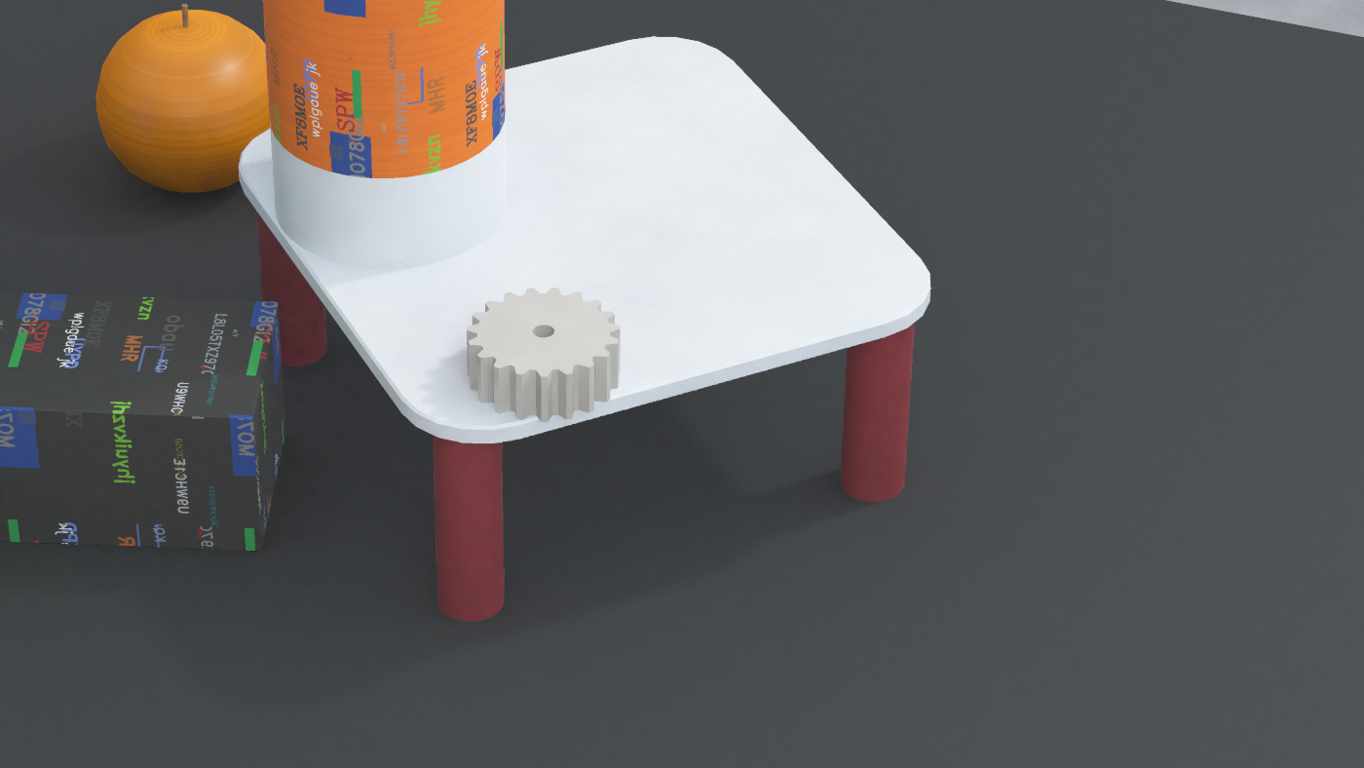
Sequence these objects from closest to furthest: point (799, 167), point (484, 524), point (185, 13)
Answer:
point (484, 524), point (799, 167), point (185, 13)

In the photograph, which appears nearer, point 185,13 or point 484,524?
point 484,524

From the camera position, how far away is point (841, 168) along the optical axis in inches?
64.72

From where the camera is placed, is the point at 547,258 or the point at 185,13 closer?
the point at 547,258

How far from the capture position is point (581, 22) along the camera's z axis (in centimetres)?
173.9

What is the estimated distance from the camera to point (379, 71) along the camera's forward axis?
53.62 inches

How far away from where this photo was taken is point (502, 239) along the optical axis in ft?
4.690

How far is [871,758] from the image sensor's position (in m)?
1.337

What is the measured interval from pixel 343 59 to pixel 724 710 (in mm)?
269

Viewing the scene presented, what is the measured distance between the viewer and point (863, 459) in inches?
56.86

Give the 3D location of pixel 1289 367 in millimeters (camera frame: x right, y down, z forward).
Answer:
(244, -6, 1530)

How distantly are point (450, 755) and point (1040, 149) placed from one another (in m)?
0.464

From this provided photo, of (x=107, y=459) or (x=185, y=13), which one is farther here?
(x=185, y=13)

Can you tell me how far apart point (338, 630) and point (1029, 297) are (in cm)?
34.6

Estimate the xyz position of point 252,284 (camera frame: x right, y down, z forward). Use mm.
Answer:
(-177, -41, 1566)

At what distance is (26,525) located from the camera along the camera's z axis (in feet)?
4.662

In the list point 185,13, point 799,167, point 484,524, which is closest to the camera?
point 484,524

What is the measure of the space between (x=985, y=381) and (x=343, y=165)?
28.9 cm

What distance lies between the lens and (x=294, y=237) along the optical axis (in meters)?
1.424

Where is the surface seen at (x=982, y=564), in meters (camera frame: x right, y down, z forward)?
(0.113, 0.068, 1.425)

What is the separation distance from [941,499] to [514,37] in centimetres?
38.0

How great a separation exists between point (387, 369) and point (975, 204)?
0.356 m

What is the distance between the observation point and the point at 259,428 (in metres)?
1.406
